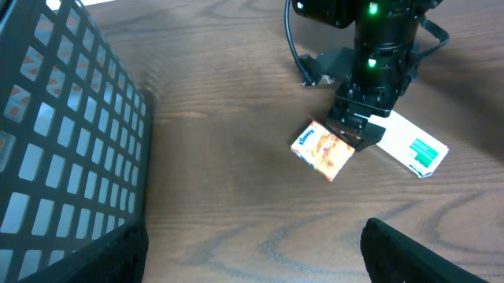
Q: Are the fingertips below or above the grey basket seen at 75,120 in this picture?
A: Below
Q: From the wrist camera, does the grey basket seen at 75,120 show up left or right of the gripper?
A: Left
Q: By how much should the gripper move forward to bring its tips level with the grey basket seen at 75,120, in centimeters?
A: 15.1 centimeters
